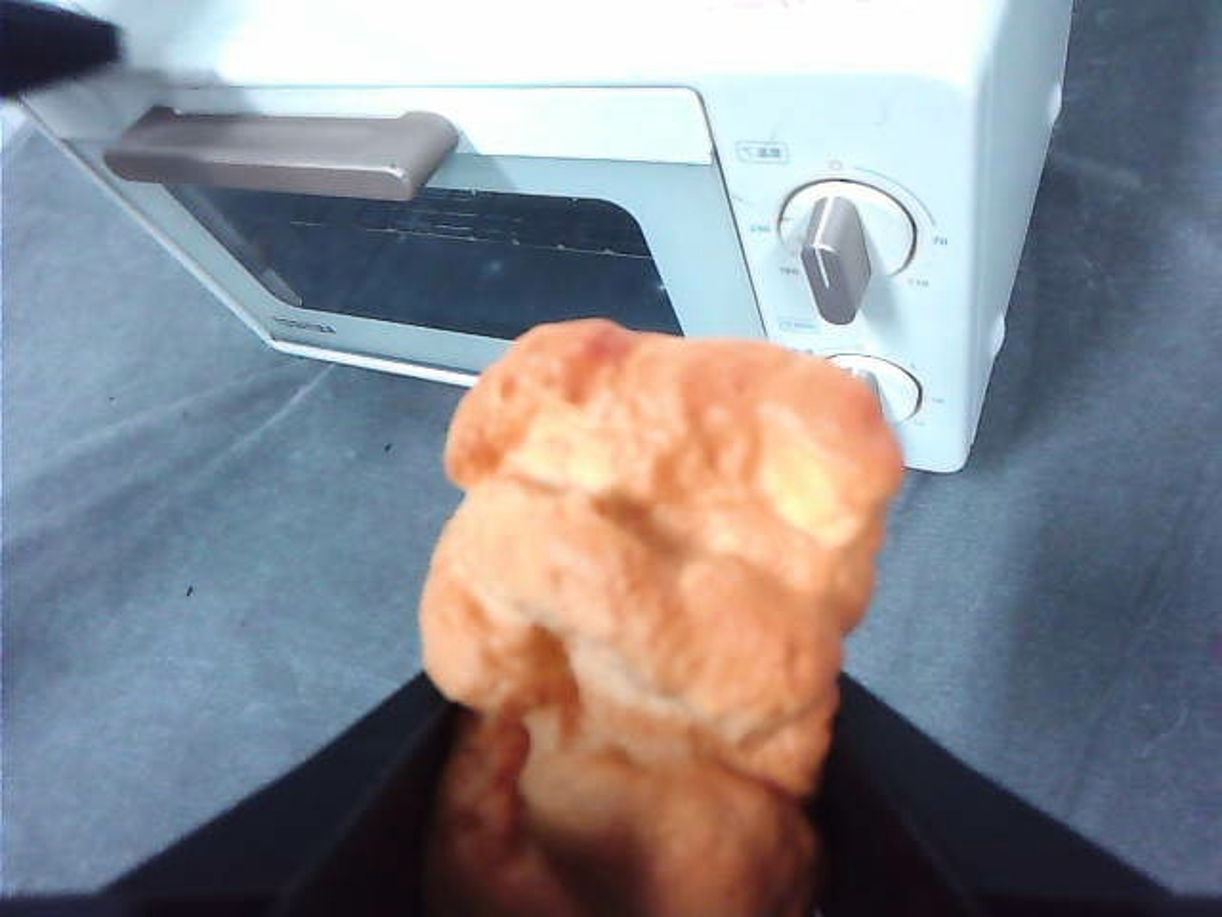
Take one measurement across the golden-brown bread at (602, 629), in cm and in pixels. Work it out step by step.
True span ≈ 4.3 cm
Edges: (423, 600), (841, 668)
Apparent span = √((841 - 423)² + (668 - 600)²) = 423 px
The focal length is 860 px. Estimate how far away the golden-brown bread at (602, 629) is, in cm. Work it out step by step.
Distance from the camera = focal length · true span / apparent span = 860 · 4.3 / 423 = 8.7 cm
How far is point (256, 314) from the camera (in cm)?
45.3
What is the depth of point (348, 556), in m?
0.422
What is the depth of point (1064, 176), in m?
0.410
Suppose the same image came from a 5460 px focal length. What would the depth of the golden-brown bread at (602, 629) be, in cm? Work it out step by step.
Distance from the camera = focal length · true span / apparent span = 5460 · 4.3 / 423 = 55.5 cm
